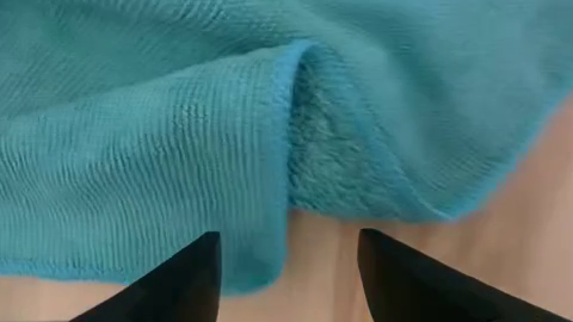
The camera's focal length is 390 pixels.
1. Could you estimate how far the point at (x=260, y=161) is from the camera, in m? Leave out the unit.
0.104
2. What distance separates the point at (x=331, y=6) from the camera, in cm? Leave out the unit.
11.0
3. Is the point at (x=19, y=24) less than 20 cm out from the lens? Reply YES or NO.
YES.
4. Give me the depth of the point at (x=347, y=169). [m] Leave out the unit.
0.110
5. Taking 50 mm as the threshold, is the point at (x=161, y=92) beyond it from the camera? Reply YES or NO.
YES.
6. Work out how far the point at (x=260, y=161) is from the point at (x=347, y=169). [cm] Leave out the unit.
2.5
